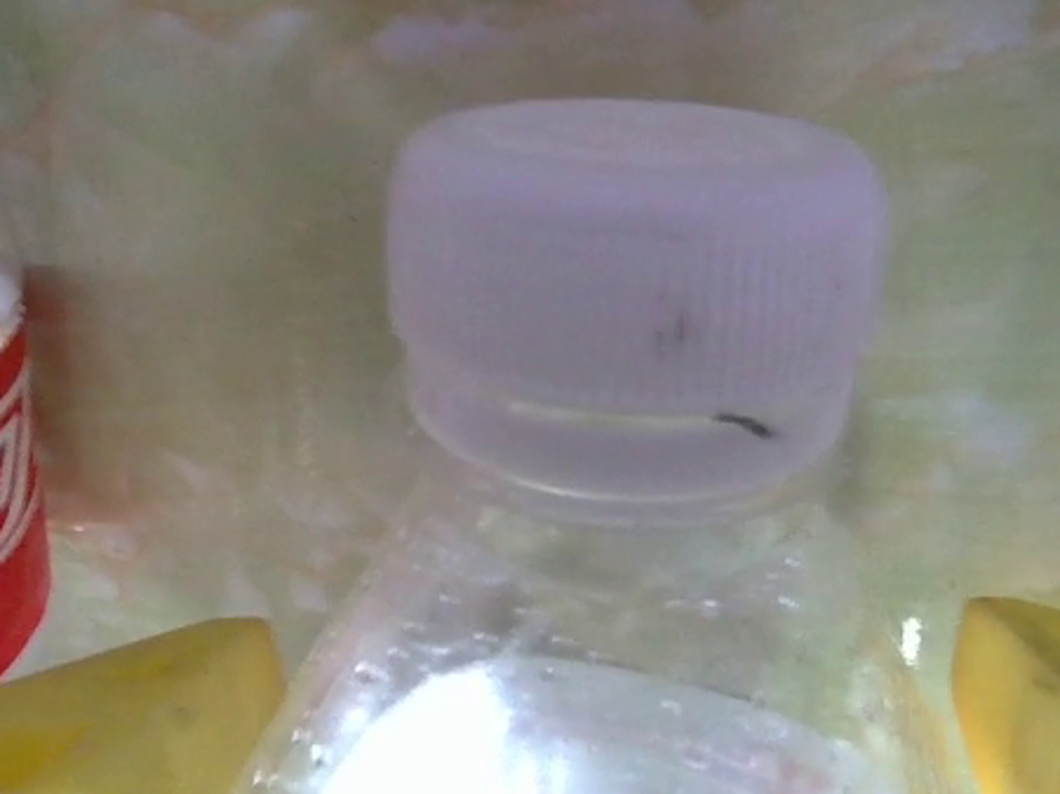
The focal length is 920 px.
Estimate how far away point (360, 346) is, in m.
0.111
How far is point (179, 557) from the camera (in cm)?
13.6
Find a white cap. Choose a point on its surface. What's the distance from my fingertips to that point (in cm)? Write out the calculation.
Where the fingertips would meet: at (616, 653), depth ≈ 9.3 cm
White cap: at (635, 283), depth ≈ 7.5 cm
Forward = object depth - fingertip depth = 7.5 - 9.3 = -1.8 cm
Right of the fingertips ≈ 0.1 cm
Down from the fingertips ≈ -3.7 cm
Total distance = sqrt(forward^2 + right^2 + down^2) = sqrt((-1.8)^2 + 0.1^2 + (-3.7)^2) = 4.1 cm
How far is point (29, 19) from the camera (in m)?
0.112
